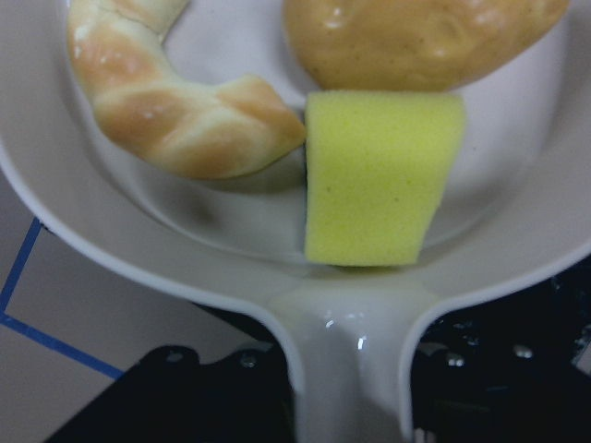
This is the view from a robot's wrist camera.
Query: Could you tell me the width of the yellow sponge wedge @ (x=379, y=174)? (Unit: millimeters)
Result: about 46 millimeters
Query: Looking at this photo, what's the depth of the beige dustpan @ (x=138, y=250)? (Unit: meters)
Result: about 0.139 meters
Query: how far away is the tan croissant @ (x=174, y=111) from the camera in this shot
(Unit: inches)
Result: about 5.7 inches
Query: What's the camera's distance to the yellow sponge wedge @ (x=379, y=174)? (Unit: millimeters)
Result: about 142 millimeters
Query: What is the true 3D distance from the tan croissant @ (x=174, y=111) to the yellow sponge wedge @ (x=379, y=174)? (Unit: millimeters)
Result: about 71 millimeters
